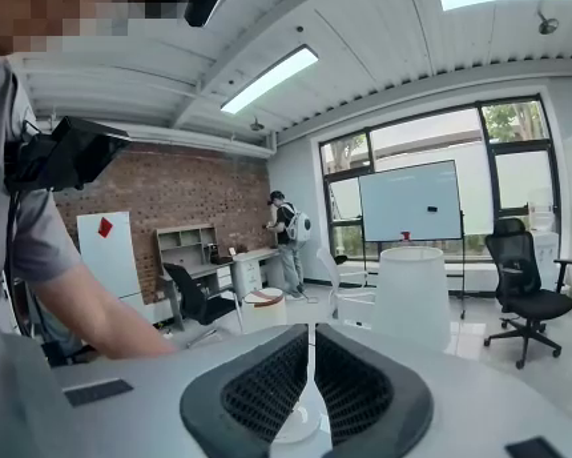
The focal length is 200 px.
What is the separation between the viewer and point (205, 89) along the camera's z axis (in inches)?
72.90

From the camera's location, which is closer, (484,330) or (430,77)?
(484,330)

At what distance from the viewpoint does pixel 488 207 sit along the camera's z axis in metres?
1.915

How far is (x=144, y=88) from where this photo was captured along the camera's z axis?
1813 mm

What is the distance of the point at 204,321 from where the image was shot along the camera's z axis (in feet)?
5.796

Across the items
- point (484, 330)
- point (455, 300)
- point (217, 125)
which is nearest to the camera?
point (484, 330)

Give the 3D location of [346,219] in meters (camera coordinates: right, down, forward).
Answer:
(1.072, -0.178, 3.459)

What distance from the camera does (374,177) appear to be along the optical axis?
2.367 meters

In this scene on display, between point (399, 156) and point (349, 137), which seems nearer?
point (399, 156)

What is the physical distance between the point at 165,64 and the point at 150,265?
2.396 m

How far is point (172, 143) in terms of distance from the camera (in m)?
2.605

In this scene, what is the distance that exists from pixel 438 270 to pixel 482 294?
287.5 cm

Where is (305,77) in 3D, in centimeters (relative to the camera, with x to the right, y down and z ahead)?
(19.6, -183.3, 209.3)

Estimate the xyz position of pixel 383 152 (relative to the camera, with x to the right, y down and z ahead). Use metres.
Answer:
(1.554, -1.243, 2.884)

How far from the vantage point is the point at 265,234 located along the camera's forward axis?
4065 mm

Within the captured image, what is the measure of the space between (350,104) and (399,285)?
10.524 ft

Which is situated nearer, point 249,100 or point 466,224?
point 249,100

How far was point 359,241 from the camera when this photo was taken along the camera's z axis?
3358mm

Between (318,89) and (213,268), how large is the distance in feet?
9.218

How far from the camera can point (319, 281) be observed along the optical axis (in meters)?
3.681

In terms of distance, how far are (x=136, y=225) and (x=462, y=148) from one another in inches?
179.66

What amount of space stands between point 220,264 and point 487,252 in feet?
12.646

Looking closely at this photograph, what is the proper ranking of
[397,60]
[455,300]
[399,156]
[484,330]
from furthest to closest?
[399,156] > [455,300] > [397,60] > [484,330]
